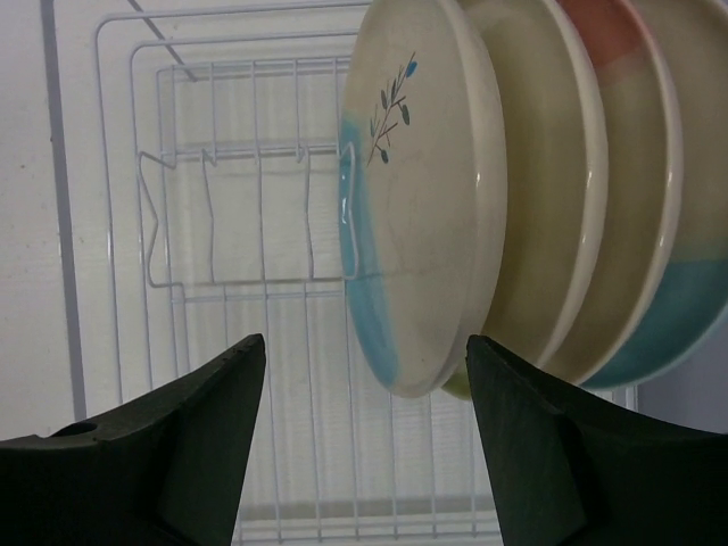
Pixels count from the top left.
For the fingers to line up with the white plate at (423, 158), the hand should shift 26 millimetres to the right.
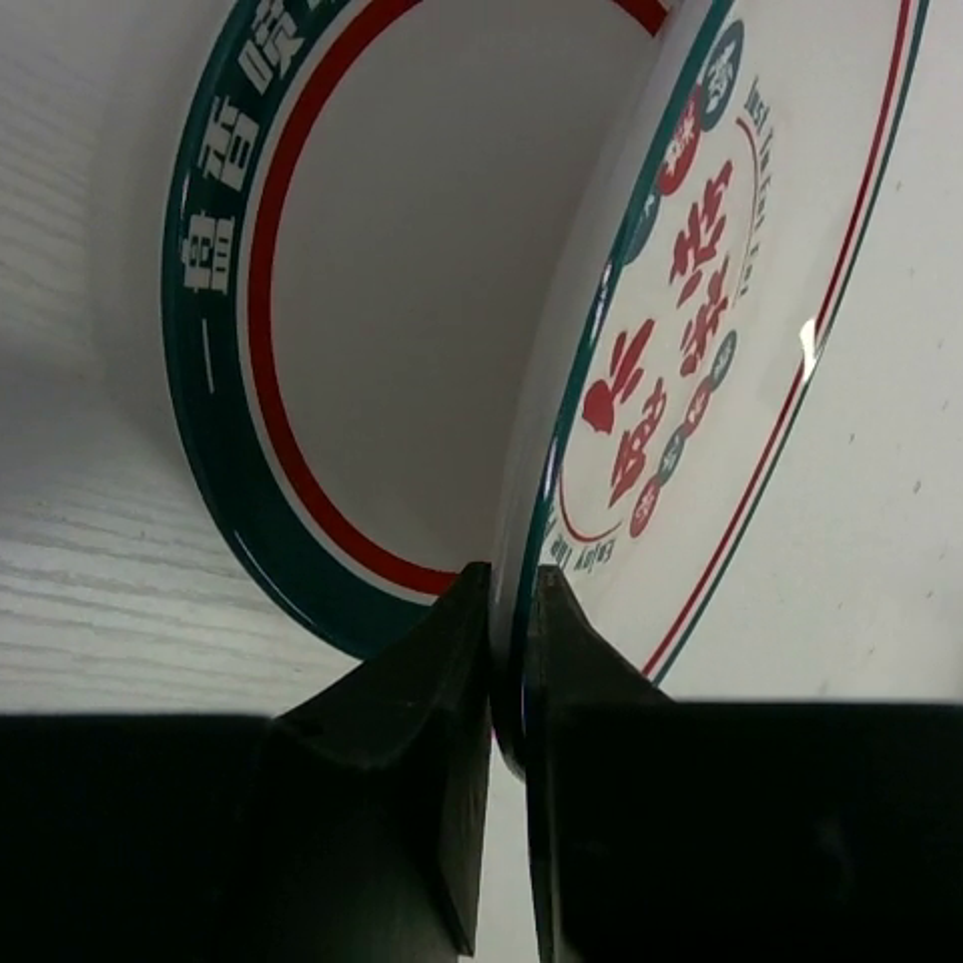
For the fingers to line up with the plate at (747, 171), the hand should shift 67 millimetres to the right.
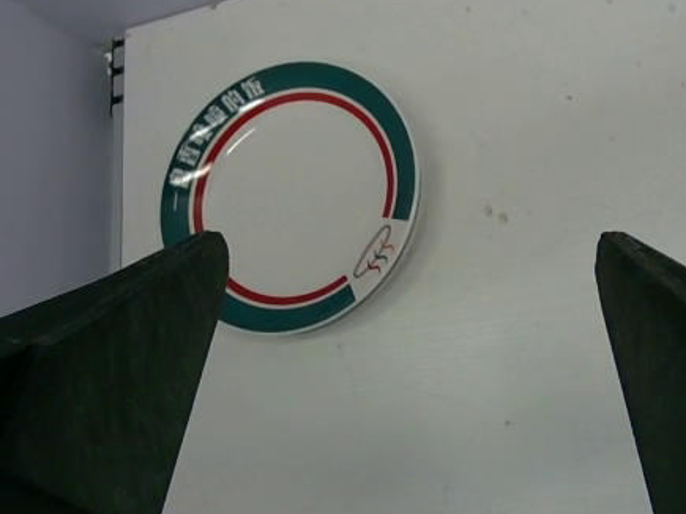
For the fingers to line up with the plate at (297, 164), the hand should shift 95 millimetres to the left.
